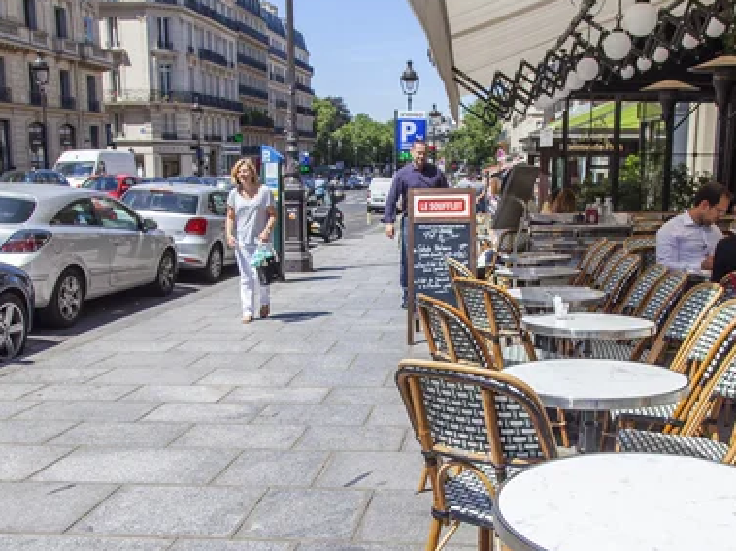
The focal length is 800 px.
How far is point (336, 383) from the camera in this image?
598cm

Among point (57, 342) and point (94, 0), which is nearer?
point (57, 342)

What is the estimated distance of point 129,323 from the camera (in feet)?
28.9

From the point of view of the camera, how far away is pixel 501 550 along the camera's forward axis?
2193 mm

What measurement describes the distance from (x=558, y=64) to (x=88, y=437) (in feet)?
35.3

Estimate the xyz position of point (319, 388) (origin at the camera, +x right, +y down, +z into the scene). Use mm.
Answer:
(-345, 825, 5834)

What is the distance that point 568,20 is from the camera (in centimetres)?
1109

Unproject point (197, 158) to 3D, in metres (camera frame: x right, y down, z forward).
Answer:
(-12.84, -8.88, 63.13)

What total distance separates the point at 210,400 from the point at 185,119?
63.0 meters

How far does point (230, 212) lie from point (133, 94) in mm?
59053

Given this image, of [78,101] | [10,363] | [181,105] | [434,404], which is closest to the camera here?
[434,404]

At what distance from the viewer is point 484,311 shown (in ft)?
15.9

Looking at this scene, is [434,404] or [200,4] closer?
[434,404]

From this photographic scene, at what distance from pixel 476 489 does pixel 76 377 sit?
455cm

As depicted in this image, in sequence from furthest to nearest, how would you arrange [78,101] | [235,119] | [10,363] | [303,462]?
[235,119] → [78,101] → [10,363] → [303,462]

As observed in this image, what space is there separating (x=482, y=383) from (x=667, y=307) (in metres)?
2.60

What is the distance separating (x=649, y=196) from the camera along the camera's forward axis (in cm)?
1260

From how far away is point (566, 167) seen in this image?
13165mm

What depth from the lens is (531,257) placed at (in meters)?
7.63

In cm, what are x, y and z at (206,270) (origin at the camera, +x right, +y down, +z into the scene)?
(-240, -6, 1242)

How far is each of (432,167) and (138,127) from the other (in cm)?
6022

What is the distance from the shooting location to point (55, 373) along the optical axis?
6502 mm

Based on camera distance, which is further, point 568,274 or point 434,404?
point 568,274
